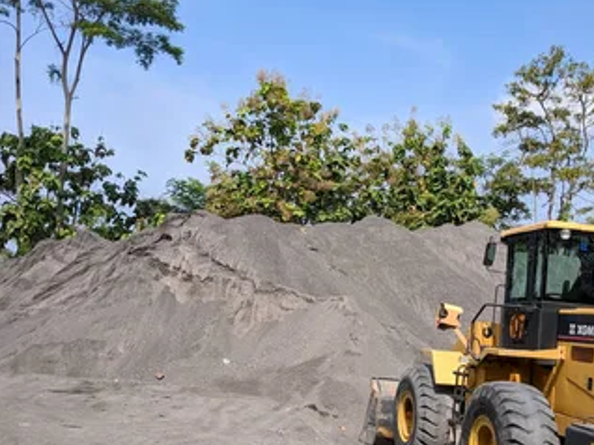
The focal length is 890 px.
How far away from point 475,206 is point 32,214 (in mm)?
16116

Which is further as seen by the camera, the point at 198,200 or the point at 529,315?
the point at 198,200

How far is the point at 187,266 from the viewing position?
68.9ft

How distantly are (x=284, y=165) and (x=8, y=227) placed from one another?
9421mm

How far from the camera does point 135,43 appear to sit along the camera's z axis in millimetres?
29448

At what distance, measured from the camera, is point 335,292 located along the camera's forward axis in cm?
2043

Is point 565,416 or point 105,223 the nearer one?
point 565,416

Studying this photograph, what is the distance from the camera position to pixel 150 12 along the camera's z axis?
28786mm

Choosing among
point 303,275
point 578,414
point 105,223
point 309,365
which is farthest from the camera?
point 105,223

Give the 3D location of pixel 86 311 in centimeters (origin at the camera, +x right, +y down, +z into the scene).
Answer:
(-499, 212, 2129)

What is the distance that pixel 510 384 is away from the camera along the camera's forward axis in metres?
8.32

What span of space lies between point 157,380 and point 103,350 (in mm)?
2116

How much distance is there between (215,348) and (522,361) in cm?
1013

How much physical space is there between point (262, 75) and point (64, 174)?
7.78m

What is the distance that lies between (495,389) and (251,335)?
10926 millimetres

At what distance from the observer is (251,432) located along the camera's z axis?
12226 mm

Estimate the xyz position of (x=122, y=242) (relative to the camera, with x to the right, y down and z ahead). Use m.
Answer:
(-4.52, 0.53, 23.28)

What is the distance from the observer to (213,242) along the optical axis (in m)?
21.4

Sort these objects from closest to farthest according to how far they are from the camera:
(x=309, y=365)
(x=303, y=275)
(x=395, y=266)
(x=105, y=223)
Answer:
(x=309, y=365) < (x=303, y=275) < (x=395, y=266) < (x=105, y=223)

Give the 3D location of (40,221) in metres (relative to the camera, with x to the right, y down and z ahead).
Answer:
(-8.05, 0.00, 28.35)

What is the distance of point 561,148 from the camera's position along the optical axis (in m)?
32.7

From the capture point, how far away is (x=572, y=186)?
32.6m

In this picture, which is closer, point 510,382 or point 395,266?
point 510,382
